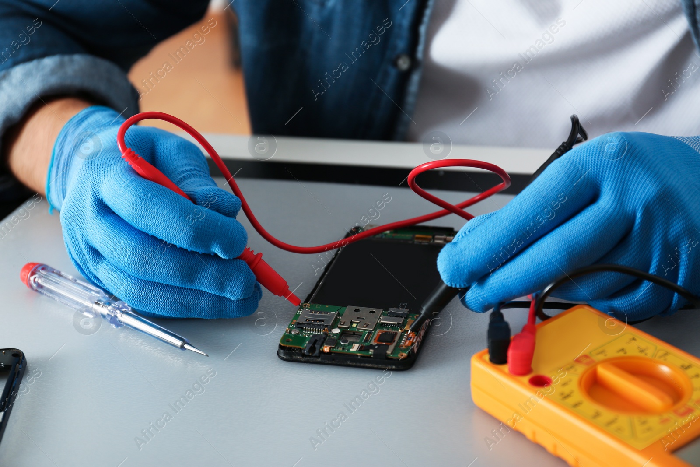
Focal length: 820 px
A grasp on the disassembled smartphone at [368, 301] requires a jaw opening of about 7 cm.
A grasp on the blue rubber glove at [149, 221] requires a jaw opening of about 9 cm.
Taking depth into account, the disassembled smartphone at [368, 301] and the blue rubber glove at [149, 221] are 12 cm apart.
